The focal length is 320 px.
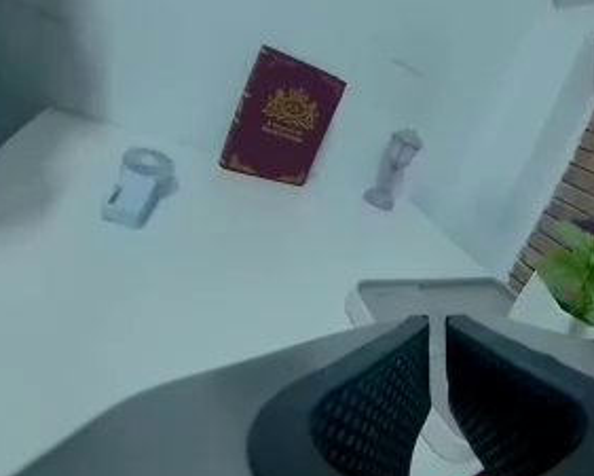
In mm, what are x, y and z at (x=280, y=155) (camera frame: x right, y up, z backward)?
(-35, 148, -593)

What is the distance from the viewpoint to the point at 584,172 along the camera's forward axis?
635mm

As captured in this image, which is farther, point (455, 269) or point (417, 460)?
point (455, 269)

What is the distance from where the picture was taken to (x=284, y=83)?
0.520 meters

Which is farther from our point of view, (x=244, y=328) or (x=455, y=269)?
(x=455, y=269)

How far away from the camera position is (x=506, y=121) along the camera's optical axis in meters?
0.692

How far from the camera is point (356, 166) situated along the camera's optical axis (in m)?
0.706

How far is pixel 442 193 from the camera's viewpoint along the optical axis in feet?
2.679

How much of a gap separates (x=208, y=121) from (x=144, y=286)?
36.2 centimetres

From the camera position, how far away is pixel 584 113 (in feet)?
1.968

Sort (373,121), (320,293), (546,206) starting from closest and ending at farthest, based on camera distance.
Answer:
(320,293) → (373,121) → (546,206)

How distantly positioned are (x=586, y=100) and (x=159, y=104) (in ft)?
3.427

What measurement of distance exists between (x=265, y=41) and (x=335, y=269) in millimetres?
404

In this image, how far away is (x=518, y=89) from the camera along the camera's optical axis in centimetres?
64.9

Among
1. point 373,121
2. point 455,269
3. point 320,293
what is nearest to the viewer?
point 320,293

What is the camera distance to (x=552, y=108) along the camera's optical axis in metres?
0.572

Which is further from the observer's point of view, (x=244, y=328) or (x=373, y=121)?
(x=373, y=121)

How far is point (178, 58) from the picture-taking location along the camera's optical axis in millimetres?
506

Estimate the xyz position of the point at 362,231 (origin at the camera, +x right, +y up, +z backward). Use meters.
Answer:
(0.114, 0.010, -0.571)

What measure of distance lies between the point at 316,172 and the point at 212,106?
247 millimetres

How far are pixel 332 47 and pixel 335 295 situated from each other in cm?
44.7

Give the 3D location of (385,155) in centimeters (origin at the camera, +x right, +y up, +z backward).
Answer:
(19.6, 18.8, -70.2)

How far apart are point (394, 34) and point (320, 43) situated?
161mm
